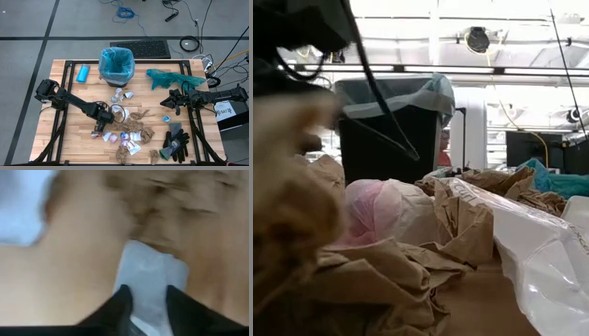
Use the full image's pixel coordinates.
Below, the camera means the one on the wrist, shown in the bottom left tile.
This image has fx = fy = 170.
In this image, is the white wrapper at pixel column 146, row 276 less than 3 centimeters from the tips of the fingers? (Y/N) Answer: Y.
